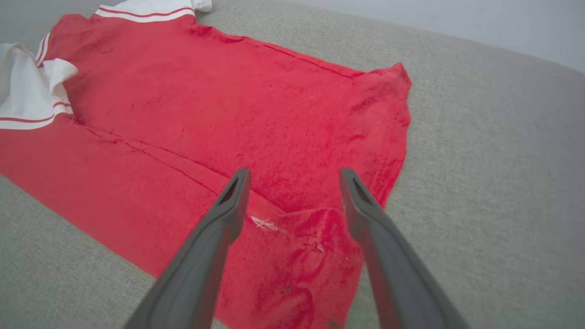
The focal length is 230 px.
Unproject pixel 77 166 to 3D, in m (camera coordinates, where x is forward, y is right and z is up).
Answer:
(0.189, -0.187, -0.005)

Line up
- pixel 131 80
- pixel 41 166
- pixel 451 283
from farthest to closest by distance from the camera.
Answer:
pixel 131 80
pixel 41 166
pixel 451 283

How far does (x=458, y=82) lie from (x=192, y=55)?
28.9 cm

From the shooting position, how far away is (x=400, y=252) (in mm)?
65

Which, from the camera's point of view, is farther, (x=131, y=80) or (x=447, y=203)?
(x=131, y=80)

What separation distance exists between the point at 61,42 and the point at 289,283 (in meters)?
0.383

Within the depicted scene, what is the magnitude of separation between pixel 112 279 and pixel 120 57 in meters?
0.241

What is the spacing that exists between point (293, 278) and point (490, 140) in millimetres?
205

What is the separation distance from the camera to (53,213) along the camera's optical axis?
17.6 centimetres

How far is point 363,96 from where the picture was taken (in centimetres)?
19.9

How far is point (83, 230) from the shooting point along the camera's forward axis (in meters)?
0.168

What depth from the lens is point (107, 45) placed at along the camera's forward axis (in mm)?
270

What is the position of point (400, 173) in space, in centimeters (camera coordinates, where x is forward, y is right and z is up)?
(17.7, 8.7, -1.0)

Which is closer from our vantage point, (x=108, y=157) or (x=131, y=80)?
(x=108, y=157)

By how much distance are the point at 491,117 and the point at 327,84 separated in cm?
15.8

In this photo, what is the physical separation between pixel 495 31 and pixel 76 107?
0.632m

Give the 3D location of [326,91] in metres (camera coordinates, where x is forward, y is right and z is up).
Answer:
(0.217, 0.034, 0.067)

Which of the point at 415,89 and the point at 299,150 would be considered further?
the point at 415,89

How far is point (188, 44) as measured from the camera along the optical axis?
0.263 metres

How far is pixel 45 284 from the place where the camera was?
6.07 inches

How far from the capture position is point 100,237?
163 millimetres

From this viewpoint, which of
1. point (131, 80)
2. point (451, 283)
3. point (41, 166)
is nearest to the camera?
point (451, 283)

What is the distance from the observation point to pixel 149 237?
0.160 meters
